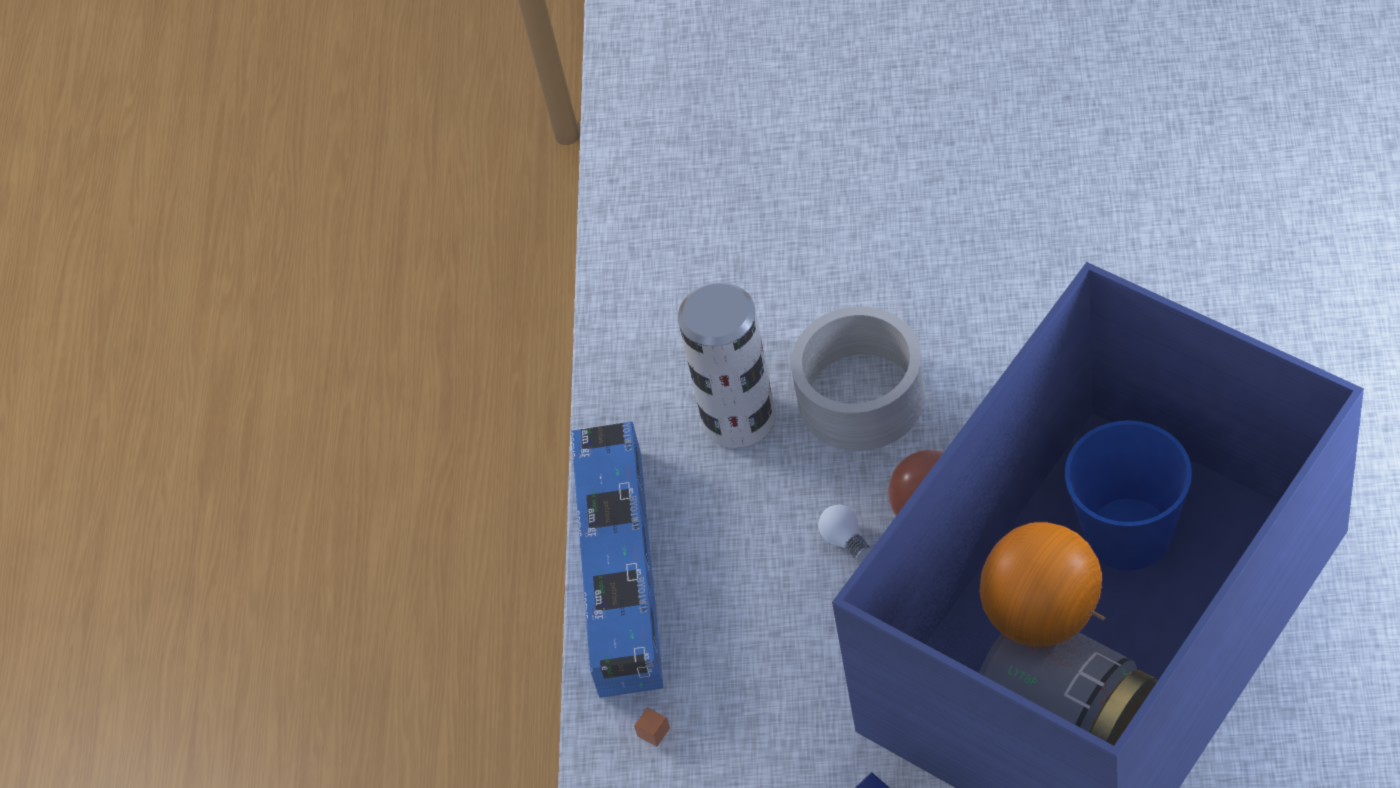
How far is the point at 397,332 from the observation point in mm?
2964

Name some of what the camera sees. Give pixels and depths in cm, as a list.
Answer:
- bulb (843, 530): 189.8 cm

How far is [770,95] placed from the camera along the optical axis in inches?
85.00

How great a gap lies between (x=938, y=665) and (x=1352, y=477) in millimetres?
335

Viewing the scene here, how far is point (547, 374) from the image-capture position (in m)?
2.91

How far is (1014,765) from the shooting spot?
1.72 metres

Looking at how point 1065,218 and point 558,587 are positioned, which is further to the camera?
point 558,587

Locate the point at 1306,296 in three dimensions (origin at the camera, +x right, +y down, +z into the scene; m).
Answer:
(0.434, -0.070, 1.986)

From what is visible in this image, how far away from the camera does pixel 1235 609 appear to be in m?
1.70

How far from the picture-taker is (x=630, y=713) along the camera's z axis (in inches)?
73.44

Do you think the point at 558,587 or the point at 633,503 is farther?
the point at 558,587

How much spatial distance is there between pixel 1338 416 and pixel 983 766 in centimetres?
31.1

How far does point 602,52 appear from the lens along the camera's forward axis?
220.8cm

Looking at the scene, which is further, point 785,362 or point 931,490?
point 785,362

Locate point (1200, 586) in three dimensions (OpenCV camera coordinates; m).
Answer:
(0.335, 0.129, 1.860)

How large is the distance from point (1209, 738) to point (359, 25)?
68.22 inches

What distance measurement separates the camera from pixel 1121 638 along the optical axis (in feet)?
6.05

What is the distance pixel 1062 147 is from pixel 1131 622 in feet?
1.36
